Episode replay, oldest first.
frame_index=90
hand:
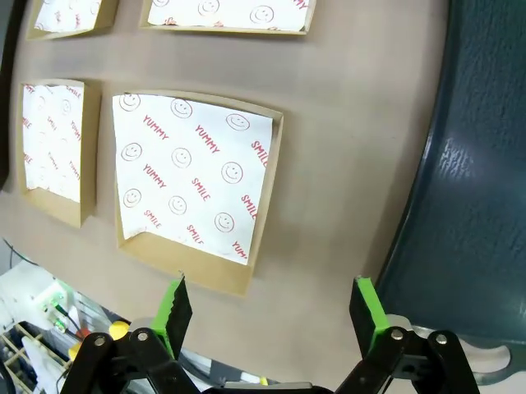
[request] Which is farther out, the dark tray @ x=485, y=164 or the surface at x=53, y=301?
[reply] the surface at x=53, y=301
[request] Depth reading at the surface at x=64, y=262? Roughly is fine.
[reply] 0.34 m
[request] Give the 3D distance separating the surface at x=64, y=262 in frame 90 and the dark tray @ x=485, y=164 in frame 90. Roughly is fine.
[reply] 0.47 m
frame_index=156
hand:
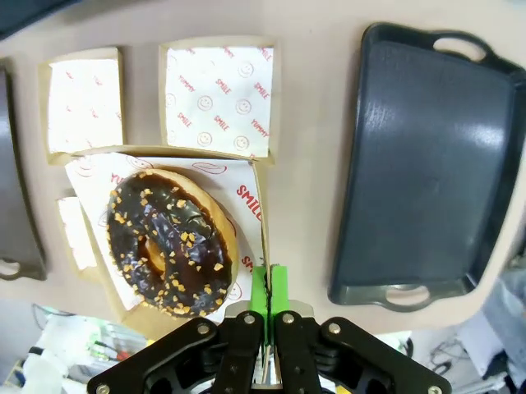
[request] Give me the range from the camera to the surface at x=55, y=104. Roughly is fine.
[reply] 0.33 m
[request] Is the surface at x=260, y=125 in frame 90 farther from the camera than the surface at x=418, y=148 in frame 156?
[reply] no
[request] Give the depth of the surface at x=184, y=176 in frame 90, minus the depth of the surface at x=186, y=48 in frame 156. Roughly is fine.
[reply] -0.06 m
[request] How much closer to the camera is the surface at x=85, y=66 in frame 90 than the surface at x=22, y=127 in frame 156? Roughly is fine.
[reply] 0.09 m
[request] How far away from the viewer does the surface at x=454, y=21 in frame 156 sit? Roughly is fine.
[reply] 0.28 m
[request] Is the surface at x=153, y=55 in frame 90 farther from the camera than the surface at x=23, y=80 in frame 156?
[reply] no
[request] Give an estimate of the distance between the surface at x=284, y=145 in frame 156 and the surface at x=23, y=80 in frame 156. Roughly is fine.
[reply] 0.40 m
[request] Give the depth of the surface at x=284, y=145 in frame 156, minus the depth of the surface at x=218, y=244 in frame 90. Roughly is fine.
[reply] 0.10 m
